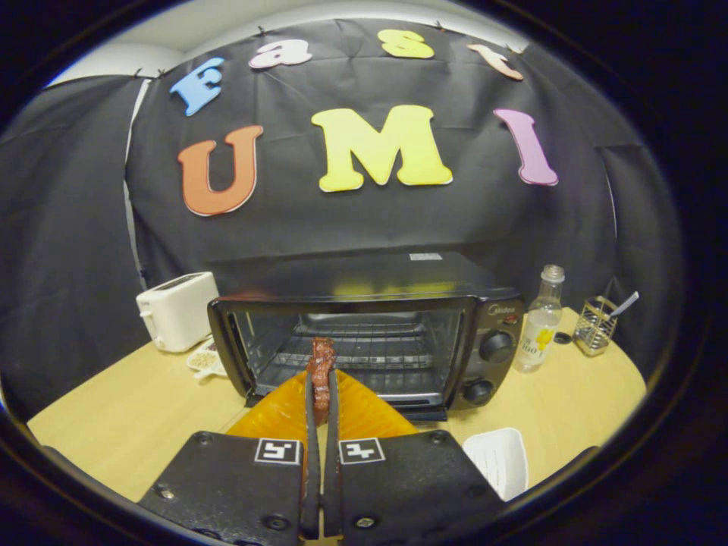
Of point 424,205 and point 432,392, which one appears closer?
point 432,392

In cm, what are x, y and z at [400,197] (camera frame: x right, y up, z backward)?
(10.0, 21.6, -59.5)

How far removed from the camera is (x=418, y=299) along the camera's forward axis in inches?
9.30

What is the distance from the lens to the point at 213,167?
54.4 centimetres

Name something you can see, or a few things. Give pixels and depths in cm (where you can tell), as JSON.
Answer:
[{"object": "black electric oven", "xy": [490, 318], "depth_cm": 23.0}, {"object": "clear bottle", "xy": [538, 318]}, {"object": "wooden table", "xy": [133, 417]}, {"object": "wire rack", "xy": [376, 349]}, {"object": "white toaster", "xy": [177, 309], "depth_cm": 46.0}, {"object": "wire holder", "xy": [595, 324]}]

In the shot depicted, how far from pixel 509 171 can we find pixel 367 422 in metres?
0.758

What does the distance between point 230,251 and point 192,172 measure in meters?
0.309

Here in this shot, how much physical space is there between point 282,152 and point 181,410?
0.721m

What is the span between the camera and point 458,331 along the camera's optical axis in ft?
0.808

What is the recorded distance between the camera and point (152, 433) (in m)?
0.194

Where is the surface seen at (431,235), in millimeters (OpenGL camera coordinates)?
(178, 110, -617)

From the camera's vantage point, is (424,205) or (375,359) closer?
(375,359)

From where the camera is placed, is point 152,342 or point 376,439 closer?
point 376,439

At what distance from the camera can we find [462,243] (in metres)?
0.628

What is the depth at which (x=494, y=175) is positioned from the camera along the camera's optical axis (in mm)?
570

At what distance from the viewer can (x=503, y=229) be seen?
2.010ft

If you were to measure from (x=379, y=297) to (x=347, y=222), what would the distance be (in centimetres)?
39.4

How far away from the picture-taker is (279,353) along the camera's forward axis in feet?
1.268
